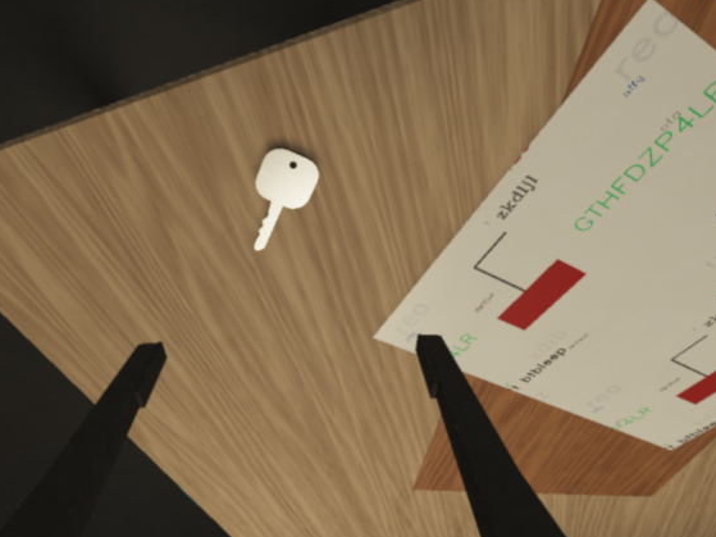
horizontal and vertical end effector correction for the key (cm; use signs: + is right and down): (-0.8, -1.8)
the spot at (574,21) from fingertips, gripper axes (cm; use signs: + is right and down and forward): (11.4, -8.8, 8.8)
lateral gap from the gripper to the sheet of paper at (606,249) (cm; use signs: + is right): 17.1
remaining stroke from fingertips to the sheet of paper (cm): 8.8
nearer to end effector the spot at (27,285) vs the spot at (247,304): spot at (247,304)
